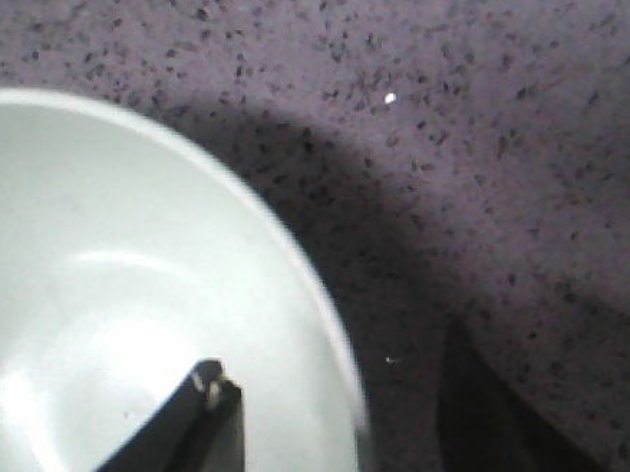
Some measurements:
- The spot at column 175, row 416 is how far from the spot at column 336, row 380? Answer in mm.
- About 42 millimeters.
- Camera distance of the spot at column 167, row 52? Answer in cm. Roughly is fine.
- 18 centimeters from the camera.
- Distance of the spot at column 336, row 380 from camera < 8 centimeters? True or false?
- false
